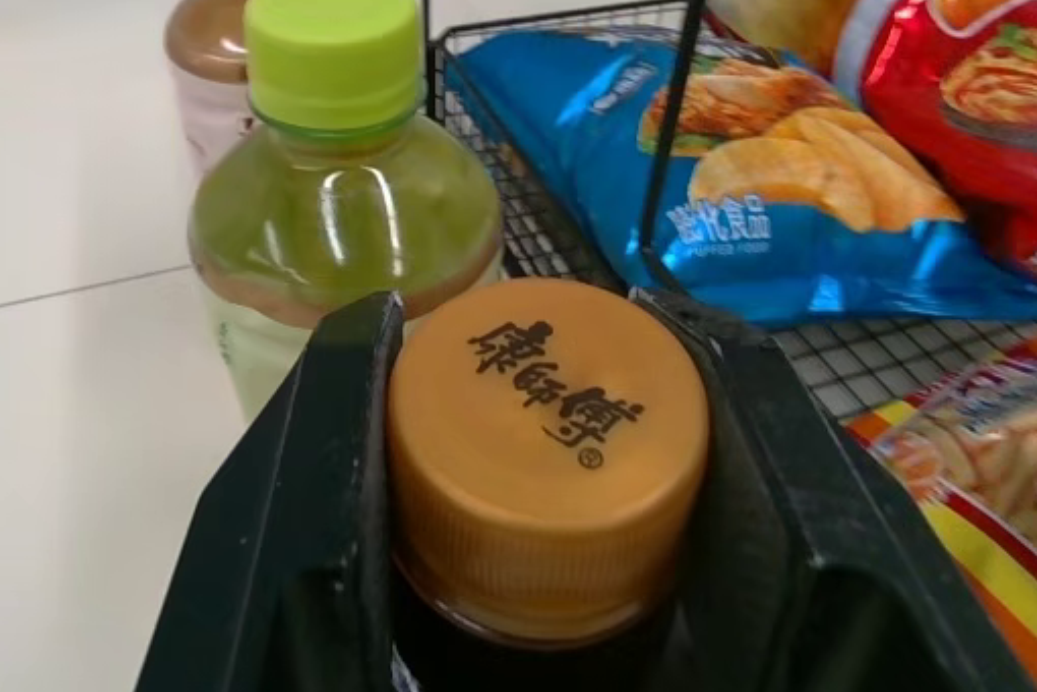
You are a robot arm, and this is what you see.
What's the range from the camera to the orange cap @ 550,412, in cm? 7.3
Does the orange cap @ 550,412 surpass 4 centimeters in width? No.
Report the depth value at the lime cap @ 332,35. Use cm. 12.7
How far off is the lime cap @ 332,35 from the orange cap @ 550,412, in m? 0.077
